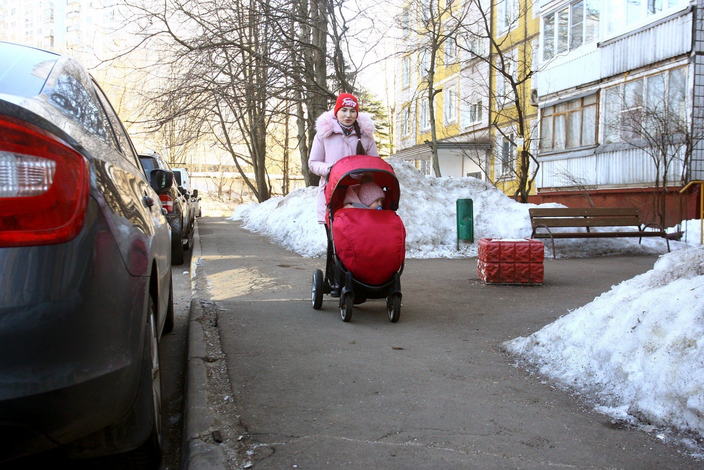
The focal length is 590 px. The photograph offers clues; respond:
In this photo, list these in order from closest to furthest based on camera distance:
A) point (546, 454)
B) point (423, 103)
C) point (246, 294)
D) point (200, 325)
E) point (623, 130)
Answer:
point (546, 454)
point (200, 325)
point (246, 294)
point (623, 130)
point (423, 103)

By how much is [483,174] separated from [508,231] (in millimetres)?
17583

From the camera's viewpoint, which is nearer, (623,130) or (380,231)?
(380,231)

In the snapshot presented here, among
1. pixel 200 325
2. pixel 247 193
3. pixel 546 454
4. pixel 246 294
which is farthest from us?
pixel 247 193

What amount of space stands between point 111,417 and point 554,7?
851 inches

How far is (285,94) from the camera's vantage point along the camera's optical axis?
14.3 meters

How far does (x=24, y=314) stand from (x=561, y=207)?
1249cm

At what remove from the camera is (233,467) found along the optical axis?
250 cm

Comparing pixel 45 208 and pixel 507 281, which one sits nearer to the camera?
pixel 45 208

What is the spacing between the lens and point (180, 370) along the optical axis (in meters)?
4.12

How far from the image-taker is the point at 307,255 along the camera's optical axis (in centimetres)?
1093

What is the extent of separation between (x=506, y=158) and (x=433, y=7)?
30.3 ft

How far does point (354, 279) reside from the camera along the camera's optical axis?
5172mm

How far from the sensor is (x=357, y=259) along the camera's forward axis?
16.7 ft

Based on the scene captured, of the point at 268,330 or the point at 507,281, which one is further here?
the point at 507,281

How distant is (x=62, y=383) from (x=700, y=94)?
54.7ft

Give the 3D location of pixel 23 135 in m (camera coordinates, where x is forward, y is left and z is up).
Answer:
(1.80, 1.01, 0.31)

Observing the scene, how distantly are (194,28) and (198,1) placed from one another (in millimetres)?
1034

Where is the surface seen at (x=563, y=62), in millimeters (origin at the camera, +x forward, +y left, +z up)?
(19953, -7207, 5850)

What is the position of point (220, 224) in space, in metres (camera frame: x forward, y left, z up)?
(21.30, 4.76, 0.38)

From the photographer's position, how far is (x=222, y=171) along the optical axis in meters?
55.8

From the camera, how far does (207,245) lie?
12.7 meters

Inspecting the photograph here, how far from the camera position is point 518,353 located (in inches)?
173
